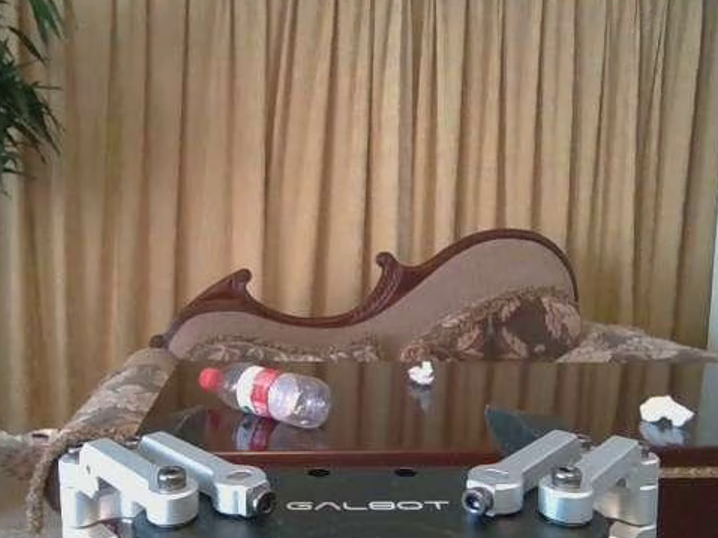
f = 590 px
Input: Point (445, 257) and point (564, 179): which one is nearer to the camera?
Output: Point (445, 257).
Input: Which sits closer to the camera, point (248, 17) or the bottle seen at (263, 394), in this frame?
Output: The bottle seen at (263, 394).
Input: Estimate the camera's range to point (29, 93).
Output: 6.5 feet.
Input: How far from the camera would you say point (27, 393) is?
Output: 8.5 feet.
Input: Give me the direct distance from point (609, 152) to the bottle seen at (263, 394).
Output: 9.3 feet.
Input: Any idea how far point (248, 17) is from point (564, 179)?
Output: 5.7 feet.
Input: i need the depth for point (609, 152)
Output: 10.2 feet.
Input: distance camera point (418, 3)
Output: 9.4 feet.
